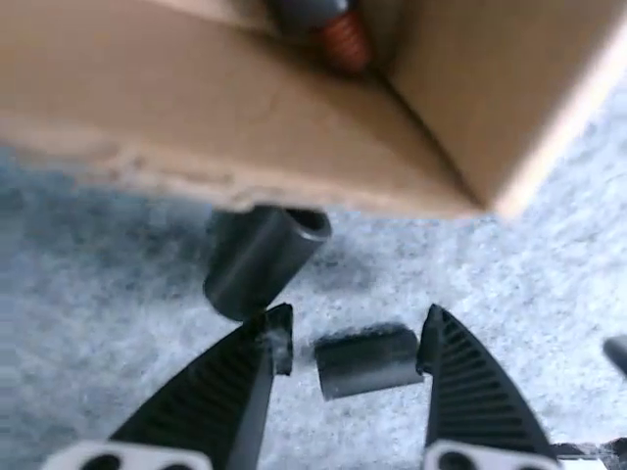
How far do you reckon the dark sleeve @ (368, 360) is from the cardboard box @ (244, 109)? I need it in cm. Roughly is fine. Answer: Around 10 cm.
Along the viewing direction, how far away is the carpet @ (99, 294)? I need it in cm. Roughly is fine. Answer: Depth: 12 cm.
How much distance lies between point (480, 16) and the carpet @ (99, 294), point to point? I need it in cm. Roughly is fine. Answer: Roughly 11 cm in a straight line.
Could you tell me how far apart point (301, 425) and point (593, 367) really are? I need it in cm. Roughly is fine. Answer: Approximately 12 cm.
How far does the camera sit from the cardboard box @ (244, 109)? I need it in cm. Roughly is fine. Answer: It's about 6 cm away.
